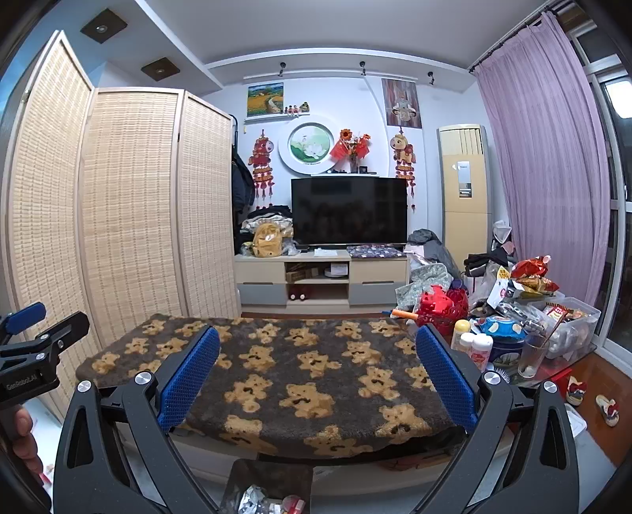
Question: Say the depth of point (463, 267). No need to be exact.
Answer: 1.86 m.

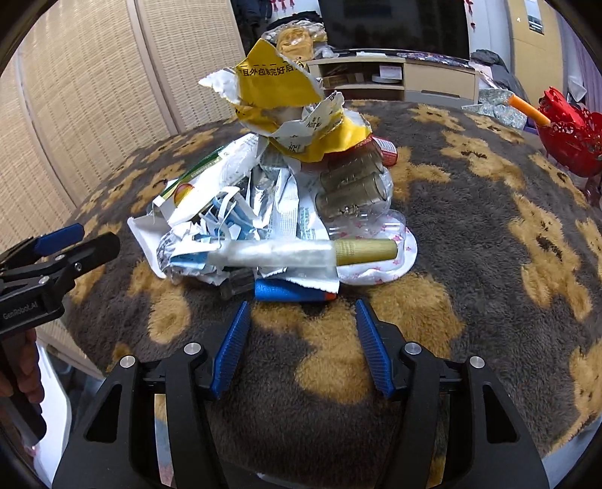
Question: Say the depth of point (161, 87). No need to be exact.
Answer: 0.53 m.

